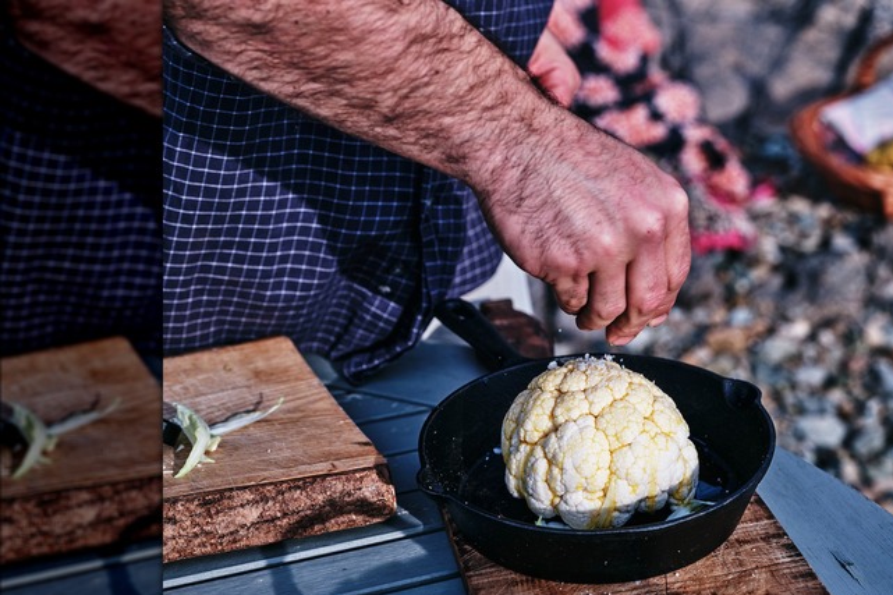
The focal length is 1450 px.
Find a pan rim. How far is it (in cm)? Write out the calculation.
Pixel: (603, 531)
Edges: (420, 456), (773, 453)
Apparent span = sqrt((773 - 420)^2 + (456 - 453)^2) = 353 px
Real span: about 24.6 cm
Depth = focal length * real span / apparent span = 1450 * 24.6 / 353 = 101.0 cm
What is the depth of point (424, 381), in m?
1.37
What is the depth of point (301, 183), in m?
1.33
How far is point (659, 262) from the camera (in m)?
1.15
